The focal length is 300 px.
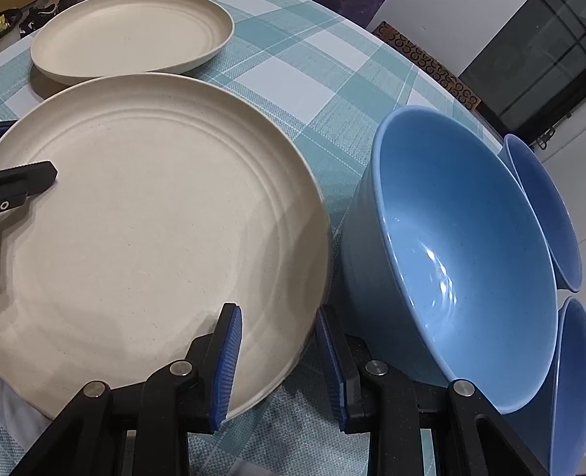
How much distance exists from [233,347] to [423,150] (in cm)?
15.7

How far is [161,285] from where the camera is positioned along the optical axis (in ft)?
0.437

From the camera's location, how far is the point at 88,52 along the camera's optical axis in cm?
17.9

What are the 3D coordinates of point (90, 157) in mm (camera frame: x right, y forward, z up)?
(-119, 140, 48)

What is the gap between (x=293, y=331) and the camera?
0.423ft

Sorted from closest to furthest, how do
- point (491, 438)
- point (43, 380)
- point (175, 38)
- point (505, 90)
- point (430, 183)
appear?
1. point (491, 438)
2. point (43, 380)
3. point (430, 183)
4. point (175, 38)
5. point (505, 90)

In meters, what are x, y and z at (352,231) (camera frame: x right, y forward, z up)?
(0.025, 0.124, 0.003)

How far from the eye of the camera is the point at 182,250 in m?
0.144

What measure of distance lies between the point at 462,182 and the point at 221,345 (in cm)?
18.9

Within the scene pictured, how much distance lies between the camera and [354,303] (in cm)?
12.7

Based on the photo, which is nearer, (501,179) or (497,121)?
(501,179)

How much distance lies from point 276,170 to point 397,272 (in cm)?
10.8

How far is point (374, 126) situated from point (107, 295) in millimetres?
266

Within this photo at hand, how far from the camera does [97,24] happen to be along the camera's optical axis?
19.4cm

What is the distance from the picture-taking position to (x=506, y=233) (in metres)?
0.176

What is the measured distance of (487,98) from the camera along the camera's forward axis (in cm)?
140.1

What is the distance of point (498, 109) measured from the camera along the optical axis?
1.405 m

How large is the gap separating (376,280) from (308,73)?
0.828ft

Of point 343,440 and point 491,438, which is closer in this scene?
point 491,438

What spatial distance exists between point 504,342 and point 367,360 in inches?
5.22

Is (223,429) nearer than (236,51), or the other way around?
(223,429)

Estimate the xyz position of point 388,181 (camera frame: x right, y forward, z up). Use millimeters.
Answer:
(59, 174, 35)

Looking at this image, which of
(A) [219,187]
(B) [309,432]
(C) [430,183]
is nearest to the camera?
(B) [309,432]
